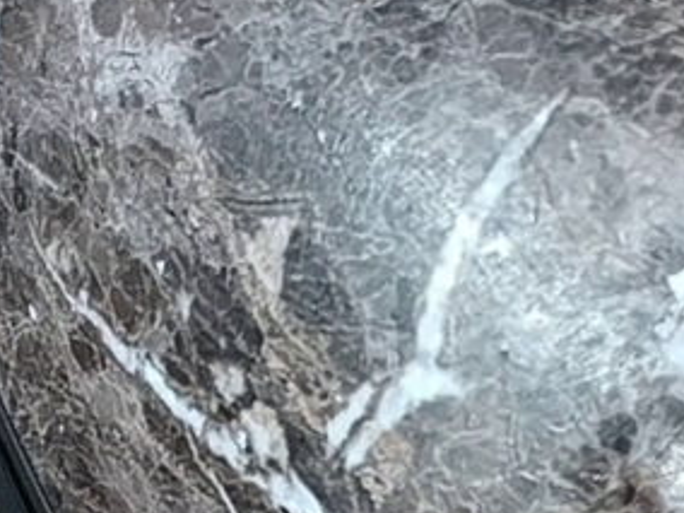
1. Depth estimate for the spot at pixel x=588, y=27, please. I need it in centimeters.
10
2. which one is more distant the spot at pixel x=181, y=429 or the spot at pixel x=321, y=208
spot at pixel x=181, y=429
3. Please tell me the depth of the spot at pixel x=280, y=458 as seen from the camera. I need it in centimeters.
15
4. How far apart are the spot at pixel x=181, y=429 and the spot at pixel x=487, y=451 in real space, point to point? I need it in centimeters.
8
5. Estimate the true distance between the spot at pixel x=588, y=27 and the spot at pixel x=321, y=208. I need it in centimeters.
6
